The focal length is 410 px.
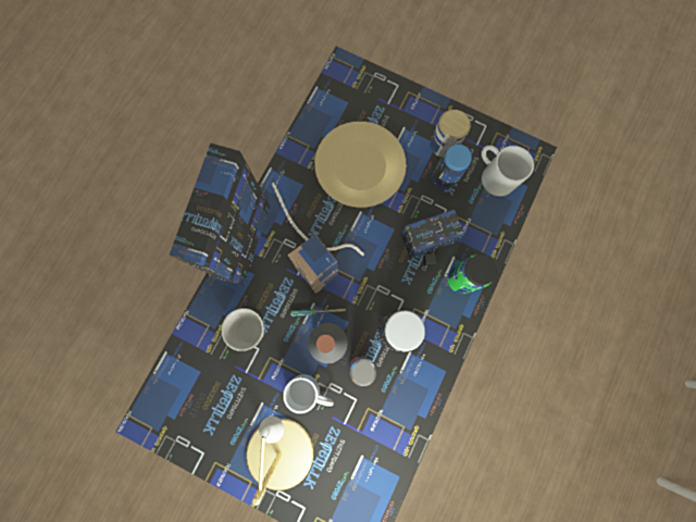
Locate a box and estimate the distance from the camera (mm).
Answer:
(432, 233), 951 mm

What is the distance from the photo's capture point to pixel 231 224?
0.788 meters

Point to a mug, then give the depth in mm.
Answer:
(303, 394), 955 mm

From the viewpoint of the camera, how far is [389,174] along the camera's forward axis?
41.34 inches

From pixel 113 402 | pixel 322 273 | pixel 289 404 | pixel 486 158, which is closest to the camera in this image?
pixel 322 273

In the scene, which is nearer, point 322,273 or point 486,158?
point 322,273

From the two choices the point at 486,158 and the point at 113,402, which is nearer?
the point at 486,158

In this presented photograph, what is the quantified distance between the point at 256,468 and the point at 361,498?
0.798ft

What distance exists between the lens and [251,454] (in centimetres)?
92.0

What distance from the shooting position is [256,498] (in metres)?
0.659

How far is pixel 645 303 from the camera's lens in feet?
5.387

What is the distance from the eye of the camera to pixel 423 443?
94.4 cm

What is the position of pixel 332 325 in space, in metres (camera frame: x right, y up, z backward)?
(-0.030, -0.124, -0.795)

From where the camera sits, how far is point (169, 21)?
1831mm

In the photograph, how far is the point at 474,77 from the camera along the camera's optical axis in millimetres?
1808

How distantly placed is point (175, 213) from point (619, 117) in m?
1.914

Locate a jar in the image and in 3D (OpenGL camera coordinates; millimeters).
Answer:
[401,331], at (111, -145, -858)

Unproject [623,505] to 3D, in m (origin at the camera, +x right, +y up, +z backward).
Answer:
(1.002, -0.887, -1.507)

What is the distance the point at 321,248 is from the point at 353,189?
286 millimetres

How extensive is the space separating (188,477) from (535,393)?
1.319 metres
